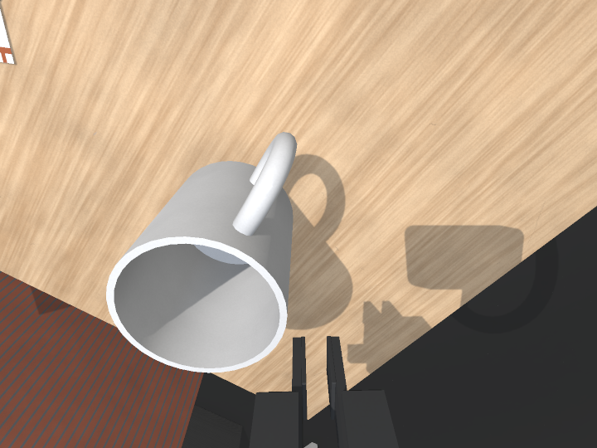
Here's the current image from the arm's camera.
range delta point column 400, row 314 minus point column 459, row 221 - 38 millimeters
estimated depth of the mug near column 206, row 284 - 202 millimeters
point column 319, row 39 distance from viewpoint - 166 millimeters
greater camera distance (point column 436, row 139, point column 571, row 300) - Point column 571, row 300
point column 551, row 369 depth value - 1564 millimeters
